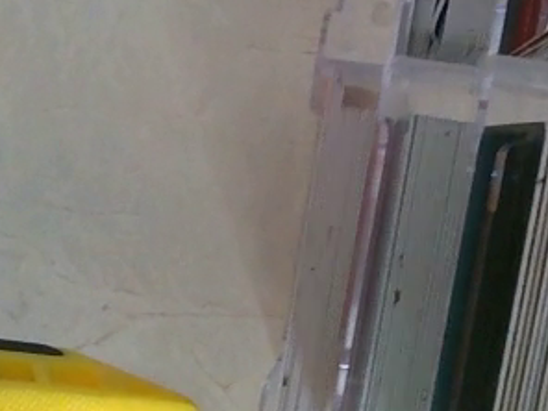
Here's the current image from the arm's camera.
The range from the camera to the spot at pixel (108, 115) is 246 millimeters.
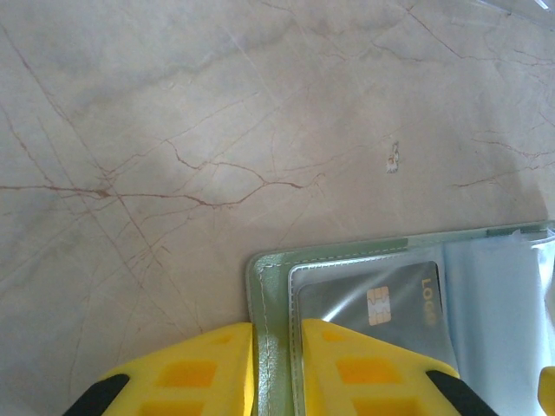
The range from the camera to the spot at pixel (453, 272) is 127 millimeters.
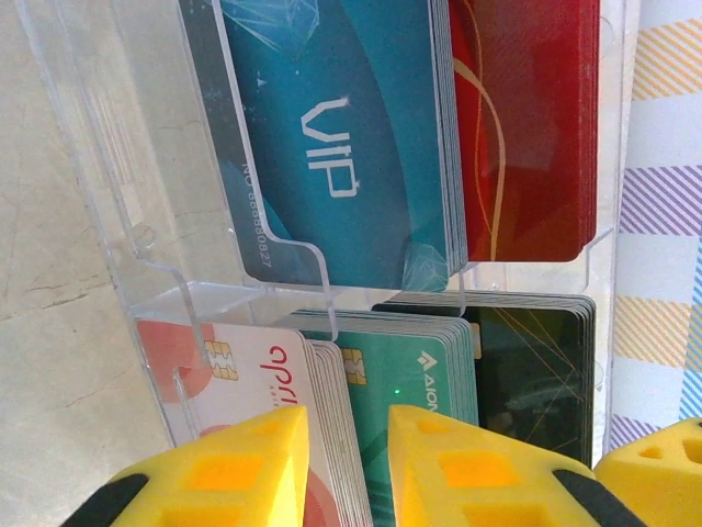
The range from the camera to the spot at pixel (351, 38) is 87 millimeters.
